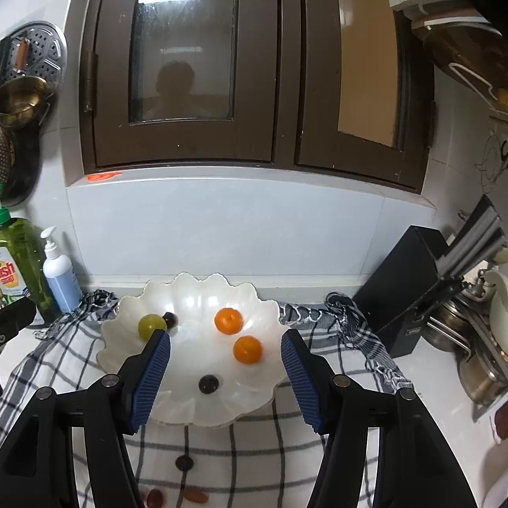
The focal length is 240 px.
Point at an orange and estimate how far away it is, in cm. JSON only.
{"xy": [229, 321], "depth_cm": 39.5}
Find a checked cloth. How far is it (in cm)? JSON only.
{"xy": [260, 461], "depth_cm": 23.3}
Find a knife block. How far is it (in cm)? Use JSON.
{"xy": [405, 279], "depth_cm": 31.4}
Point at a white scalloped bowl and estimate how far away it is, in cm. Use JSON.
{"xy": [201, 351], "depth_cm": 37.9}
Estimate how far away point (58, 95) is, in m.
0.244
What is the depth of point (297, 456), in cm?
23.5
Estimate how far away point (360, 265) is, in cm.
47.3
